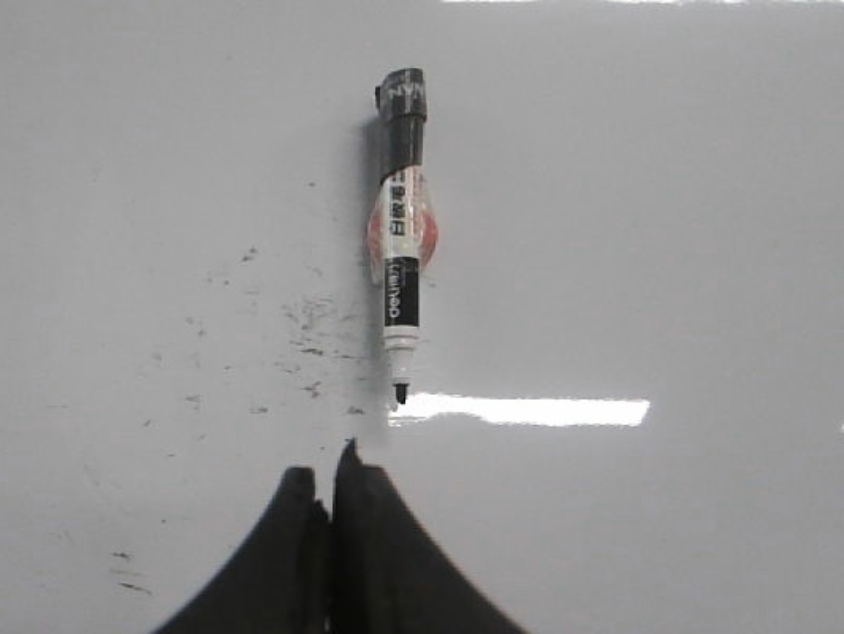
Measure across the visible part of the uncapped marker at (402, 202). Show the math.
Physical size ≈ 13.5 cm
Edges: (402, 70), (402, 404)
Apparent size = 404 - 70 = 334 px
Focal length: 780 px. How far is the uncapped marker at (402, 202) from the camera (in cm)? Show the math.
Distance from the camera = focal length * physical size / apparent size = 780 * 13.5 / 334 = 31.5 cm
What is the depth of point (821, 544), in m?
0.320
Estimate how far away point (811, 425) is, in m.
0.327
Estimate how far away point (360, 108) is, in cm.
34.6
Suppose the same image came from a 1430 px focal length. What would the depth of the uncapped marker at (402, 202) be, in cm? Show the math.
Distance from the camera = focal length * physical size / apparent size = 1430 * 13.5 / 334 = 57.8 cm
